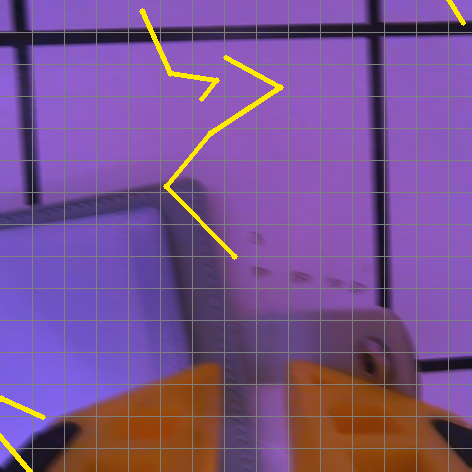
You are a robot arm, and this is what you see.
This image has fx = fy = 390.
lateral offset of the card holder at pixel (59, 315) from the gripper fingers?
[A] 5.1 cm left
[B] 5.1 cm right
A
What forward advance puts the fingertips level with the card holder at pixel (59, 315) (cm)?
1.5 cm.
